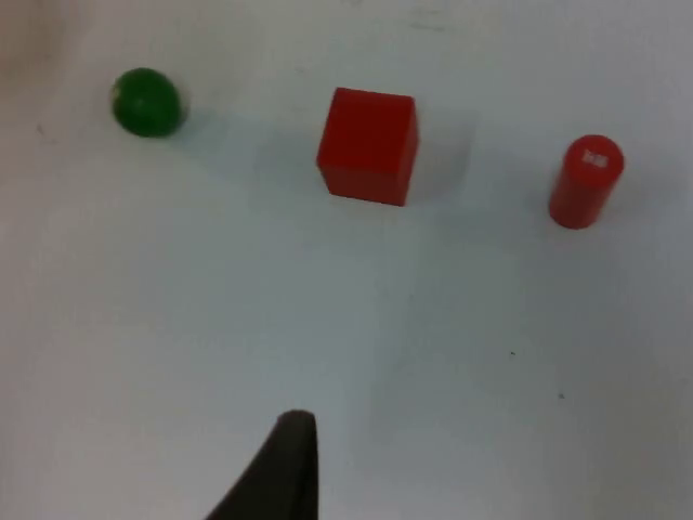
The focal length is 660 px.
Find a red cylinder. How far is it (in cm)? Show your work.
Location: (587, 181)
Opposite edges: (560, 169), (610, 194)
Size in pixels = √((610 - 560)² + (194 - 169)²) = 56 px
Real size ≈ 2.9 cm
Depth = focal length × real size / size in pixels = 660 × 2.9 / 56 = 34.2 cm
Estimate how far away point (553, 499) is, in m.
0.348
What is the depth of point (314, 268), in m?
0.410
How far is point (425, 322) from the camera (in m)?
0.388
